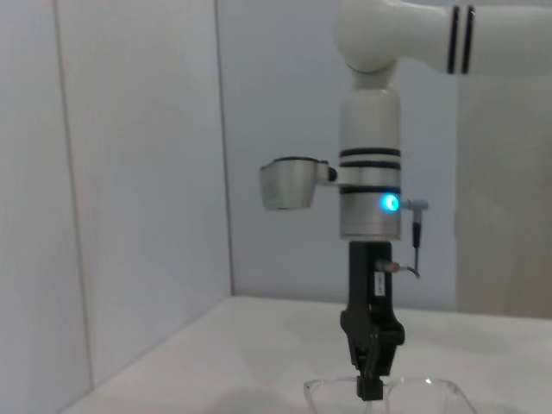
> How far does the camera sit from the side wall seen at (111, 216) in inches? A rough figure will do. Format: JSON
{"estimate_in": 25}
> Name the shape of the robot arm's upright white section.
Roughly cylindrical.
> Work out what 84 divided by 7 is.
84 divided by 7 is 12.
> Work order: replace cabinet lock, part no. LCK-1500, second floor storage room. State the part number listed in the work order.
The part number is LCK-1500.
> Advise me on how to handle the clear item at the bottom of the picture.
Grip it gently and steadily, since it looks like it could be fragile.
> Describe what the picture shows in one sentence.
A white robot arm with dark bands and a glowing blue light holds a black gripper over clear, see-through objects on a pale surface, with light panelled walls behind.
